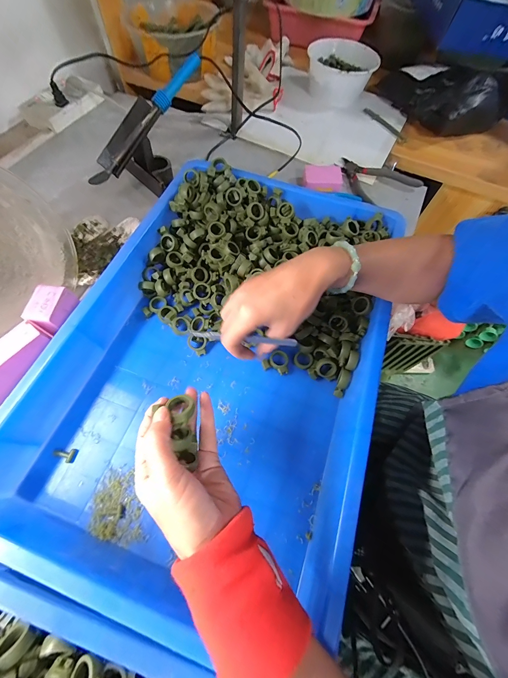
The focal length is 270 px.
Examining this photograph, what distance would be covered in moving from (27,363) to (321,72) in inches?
33.83

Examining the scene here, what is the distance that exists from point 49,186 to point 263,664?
790 mm

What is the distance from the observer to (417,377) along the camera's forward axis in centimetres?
119.0

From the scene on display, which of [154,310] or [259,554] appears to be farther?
[154,310]

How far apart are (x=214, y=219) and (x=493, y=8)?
72.5 centimetres

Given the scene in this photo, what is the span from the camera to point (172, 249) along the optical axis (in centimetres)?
42.0

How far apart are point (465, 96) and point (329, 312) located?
0.653 m

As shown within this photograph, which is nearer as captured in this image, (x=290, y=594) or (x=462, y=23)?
(x=290, y=594)

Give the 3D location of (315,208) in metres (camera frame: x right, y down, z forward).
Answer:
(0.104, -0.220, 0.456)

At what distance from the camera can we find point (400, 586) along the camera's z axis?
1.056 feet

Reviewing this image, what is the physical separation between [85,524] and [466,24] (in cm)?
111.6

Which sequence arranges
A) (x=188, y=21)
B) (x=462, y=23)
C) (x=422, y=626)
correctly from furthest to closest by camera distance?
(x=188, y=21), (x=462, y=23), (x=422, y=626)

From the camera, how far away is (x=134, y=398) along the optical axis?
0.364m

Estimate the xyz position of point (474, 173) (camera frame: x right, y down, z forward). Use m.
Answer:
(0.486, -0.366, 0.598)

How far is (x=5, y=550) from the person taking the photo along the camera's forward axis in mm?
233

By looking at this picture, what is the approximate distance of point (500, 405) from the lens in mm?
210

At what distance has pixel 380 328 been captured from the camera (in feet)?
1.094

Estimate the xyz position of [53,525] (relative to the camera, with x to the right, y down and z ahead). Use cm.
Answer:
(-21.2, 19.7, 28.7)

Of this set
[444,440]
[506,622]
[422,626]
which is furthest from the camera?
[422,626]

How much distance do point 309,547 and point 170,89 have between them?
712 mm

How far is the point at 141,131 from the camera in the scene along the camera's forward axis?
477 millimetres

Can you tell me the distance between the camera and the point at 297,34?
0.769m

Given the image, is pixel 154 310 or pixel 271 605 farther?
pixel 154 310
